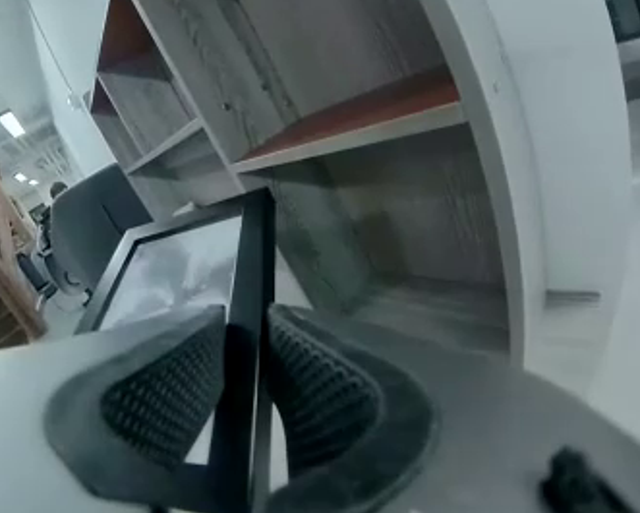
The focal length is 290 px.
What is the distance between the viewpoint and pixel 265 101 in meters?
0.314

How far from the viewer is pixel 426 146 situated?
0.295 meters

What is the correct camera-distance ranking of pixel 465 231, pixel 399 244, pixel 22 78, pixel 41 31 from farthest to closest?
1. pixel 22 78
2. pixel 41 31
3. pixel 399 244
4. pixel 465 231

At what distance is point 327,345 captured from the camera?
0.292 ft

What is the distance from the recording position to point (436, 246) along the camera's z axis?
0.388 m

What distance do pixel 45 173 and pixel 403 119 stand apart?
480.5 centimetres

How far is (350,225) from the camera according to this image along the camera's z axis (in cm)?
44.6

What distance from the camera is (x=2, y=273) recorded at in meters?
1.601

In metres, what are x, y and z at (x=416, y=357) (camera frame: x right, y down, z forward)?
(0.026, 0.027, 0.082)

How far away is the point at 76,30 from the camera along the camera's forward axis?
60.2 cm

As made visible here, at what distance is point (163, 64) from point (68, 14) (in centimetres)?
75.5

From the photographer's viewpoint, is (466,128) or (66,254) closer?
(466,128)

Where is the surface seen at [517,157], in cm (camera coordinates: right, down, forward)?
(11.6, -4.9, 15.5)

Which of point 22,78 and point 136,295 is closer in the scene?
point 136,295

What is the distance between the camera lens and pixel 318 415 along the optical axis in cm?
9.2

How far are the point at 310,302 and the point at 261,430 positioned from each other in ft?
0.969

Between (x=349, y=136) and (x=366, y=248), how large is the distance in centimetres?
29.6

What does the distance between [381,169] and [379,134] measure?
0.185m

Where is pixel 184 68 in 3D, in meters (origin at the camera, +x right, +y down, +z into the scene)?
(-0.136, -0.191, 0.236)

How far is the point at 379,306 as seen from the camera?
44.5cm

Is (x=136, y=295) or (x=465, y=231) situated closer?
(x=136, y=295)

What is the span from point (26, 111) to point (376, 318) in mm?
4906

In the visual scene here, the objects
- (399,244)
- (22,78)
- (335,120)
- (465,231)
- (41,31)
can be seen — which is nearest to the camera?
(335,120)
